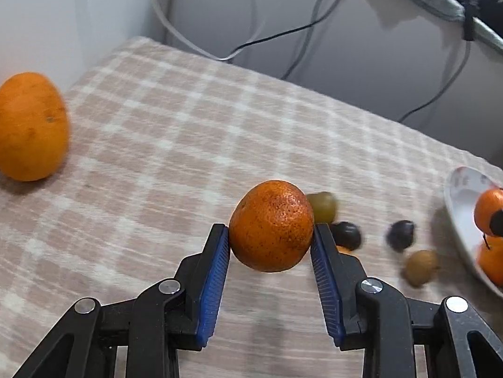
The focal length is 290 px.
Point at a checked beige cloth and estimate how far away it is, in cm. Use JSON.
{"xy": [135, 137], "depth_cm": 21.3}
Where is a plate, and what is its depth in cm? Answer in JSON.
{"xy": [458, 202], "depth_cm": 27.0}
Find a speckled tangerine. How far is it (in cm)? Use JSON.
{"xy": [271, 225], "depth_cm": 11.0}
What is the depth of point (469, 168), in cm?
29.1
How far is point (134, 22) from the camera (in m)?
0.323
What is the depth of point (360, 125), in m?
0.333
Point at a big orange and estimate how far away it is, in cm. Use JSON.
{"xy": [27, 126], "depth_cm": 12.7}
